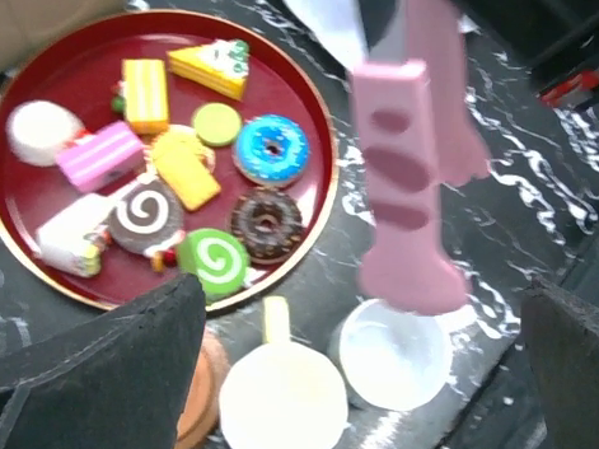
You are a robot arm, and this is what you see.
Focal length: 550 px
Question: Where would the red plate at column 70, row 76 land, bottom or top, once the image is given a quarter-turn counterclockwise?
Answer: bottom

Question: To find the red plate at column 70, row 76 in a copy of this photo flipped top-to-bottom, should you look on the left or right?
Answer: left

